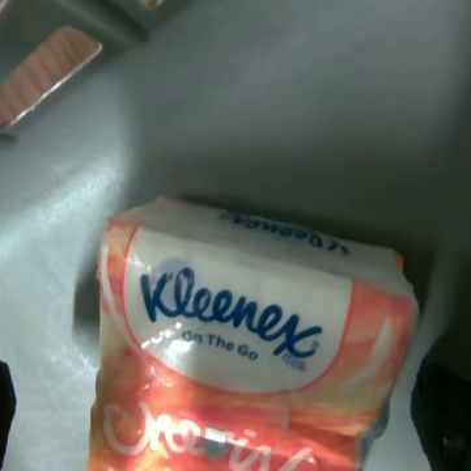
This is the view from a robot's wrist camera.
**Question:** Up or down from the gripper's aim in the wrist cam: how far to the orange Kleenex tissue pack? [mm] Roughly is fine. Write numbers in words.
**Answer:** thirty-two millimetres up

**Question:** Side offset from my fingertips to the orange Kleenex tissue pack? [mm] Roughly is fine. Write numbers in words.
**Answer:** eight millimetres right

